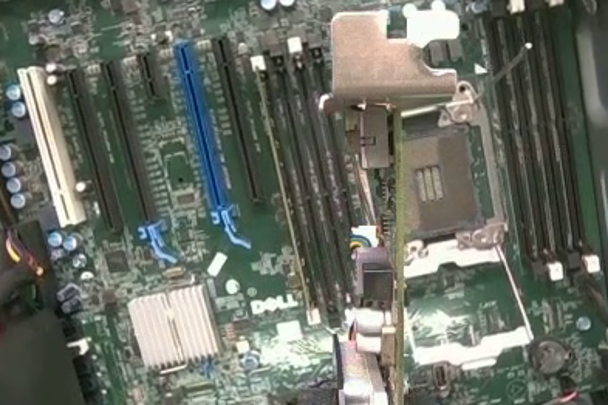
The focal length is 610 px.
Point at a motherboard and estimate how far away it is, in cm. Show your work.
Location: (200, 197)
Endpoints: (34, 217), (580, 108)
Apparent size = sqrt((580 - 34)^2 + (217 - 108)^2) = 557 px
Real size: about 30.8 cm
Distance from the camera = focal length * real size / apparent size = 610 * 30.8 / 557 = 33.7 cm
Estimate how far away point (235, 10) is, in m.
0.323
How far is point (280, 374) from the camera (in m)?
0.357
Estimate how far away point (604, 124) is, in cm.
31.9
